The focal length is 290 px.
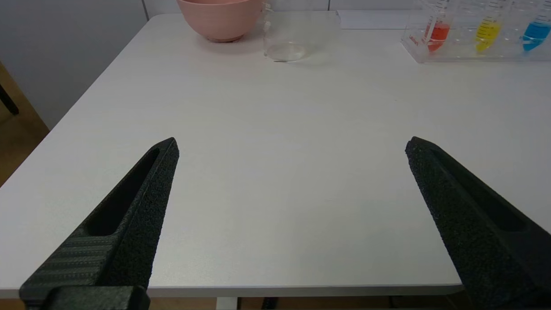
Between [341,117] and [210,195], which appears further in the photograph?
[341,117]

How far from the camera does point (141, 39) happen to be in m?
0.520

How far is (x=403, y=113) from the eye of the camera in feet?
1.155

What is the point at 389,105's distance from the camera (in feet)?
1.200

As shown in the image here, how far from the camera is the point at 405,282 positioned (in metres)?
0.210

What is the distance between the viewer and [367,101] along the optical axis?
0.372 meters

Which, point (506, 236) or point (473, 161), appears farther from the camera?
point (473, 161)

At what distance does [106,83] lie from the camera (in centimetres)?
41.5

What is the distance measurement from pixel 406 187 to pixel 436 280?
88 mm

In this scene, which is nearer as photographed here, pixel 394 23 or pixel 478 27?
pixel 478 27

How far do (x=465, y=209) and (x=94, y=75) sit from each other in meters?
0.887

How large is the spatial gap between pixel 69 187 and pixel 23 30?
638 mm

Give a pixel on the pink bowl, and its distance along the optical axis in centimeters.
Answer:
(220, 16), 45.0 centimeters

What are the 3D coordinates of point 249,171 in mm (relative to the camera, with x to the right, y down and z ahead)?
(-26, 16, 291)

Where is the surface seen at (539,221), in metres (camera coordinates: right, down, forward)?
(0.222, 0.057, 0.245)

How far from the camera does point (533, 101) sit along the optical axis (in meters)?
0.365

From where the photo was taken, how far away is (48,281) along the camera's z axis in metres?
0.060

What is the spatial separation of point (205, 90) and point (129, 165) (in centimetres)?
14.9
